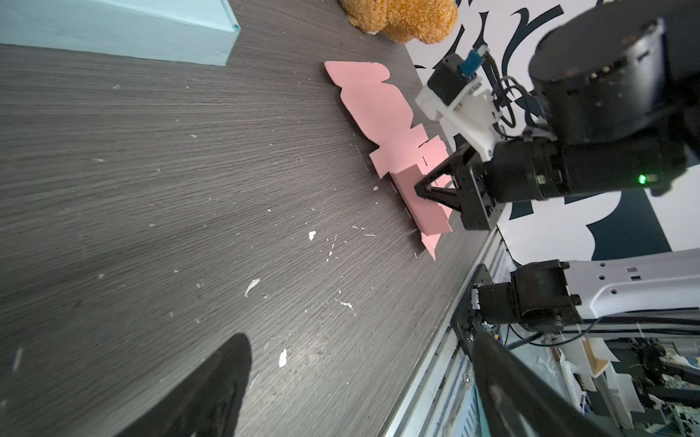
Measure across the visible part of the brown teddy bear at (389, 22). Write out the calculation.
True span ~ 19.3 cm
Edge pixels: (349, 22), (456, 22)
Span in pixels = 456 - 349 = 107 px
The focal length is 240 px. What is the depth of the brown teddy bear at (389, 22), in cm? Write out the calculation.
Distance from the camera = focal length * true span / span in pixels = 240 * 19.3 / 107 = 43.3 cm
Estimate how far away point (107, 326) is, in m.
0.140
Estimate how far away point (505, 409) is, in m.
0.078
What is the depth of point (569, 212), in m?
0.584
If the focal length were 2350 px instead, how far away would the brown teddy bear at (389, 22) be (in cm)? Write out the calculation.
Distance from the camera = focal length * true span / span in pixels = 2350 * 19.3 / 107 = 423.9 cm
